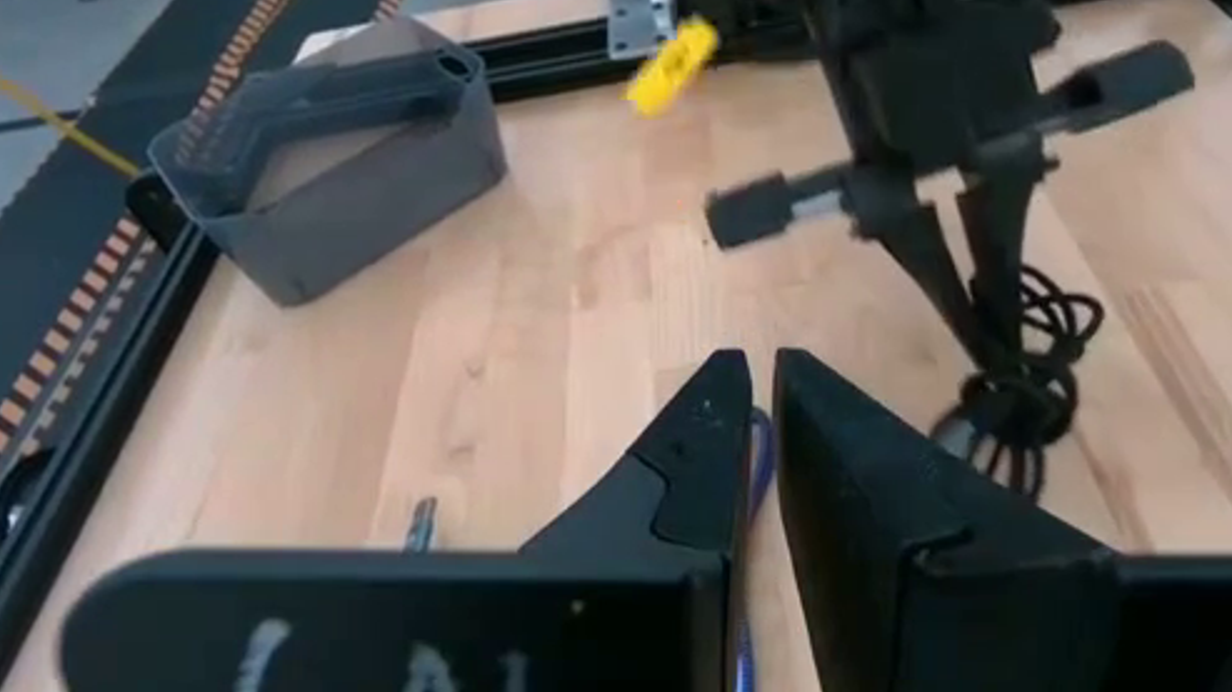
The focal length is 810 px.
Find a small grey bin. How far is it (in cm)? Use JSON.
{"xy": [346, 191], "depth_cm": 48.5}
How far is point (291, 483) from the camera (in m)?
0.411
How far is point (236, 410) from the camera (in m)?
0.452
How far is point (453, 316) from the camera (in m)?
0.477
